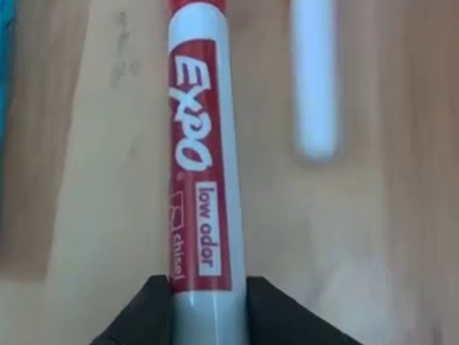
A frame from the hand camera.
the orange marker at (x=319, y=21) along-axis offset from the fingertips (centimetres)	3.5
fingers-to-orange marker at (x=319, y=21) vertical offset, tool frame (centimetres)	6.3 up
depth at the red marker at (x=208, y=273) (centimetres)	9.5
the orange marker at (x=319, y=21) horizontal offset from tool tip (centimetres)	3.1 to the right
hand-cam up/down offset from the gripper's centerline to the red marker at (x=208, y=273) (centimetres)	1.1 up
